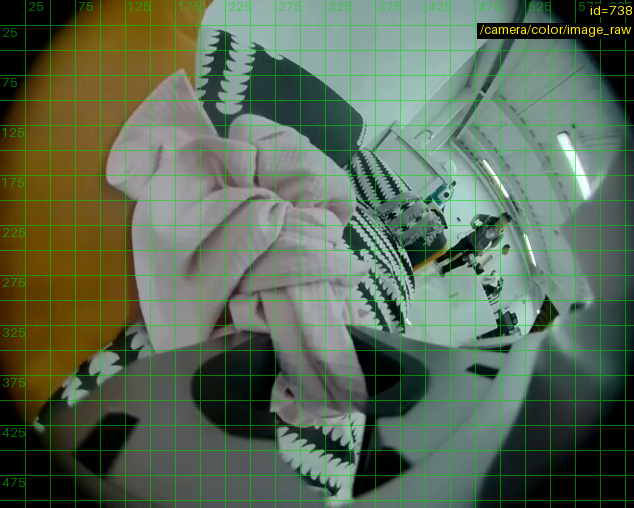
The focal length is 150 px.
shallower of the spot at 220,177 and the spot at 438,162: the spot at 220,177
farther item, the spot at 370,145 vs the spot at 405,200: the spot at 370,145
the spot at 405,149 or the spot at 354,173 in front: the spot at 354,173
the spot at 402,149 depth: 27.2 in
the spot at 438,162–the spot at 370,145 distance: 15.6 in
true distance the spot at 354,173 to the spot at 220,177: 22.1 in
